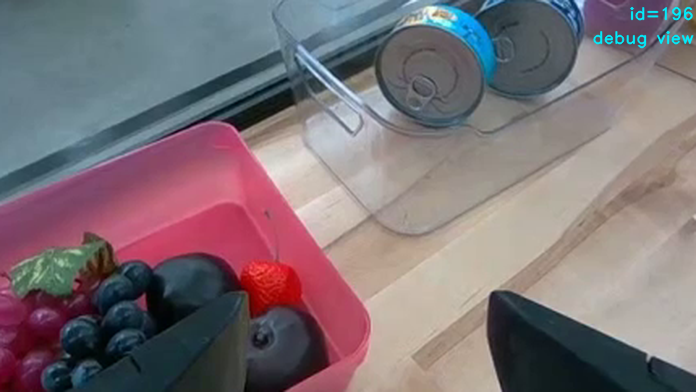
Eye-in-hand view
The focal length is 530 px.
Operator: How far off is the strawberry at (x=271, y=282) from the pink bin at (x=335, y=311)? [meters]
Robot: 0.040
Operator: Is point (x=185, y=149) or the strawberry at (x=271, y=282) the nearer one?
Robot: strawberry at (x=271, y=282)
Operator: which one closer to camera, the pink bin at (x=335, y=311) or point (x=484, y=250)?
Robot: pink bin at (x=335, y=311)
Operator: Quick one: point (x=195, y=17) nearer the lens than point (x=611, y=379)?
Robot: No
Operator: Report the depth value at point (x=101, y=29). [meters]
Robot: 2.091
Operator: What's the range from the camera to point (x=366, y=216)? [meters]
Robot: 0.374
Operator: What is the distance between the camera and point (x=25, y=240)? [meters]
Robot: 0.318
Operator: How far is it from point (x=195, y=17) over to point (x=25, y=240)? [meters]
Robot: 2.021
